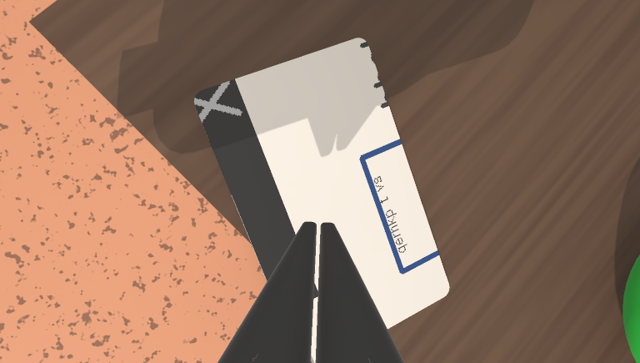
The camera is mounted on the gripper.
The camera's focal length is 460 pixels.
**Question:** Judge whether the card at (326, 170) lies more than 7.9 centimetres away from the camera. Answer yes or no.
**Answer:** yes

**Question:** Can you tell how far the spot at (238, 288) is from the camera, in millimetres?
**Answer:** Its depth is about 127 millimetres.

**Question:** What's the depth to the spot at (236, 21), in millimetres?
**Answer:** It's roughly 124 millimetres from the lens.

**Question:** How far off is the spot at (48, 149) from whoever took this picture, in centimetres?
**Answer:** 11 centimetres from the camera.

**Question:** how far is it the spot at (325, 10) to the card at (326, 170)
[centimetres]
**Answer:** About 5 centimetres, straight-line.

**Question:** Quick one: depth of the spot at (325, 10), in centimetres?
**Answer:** About 13 centimetres.

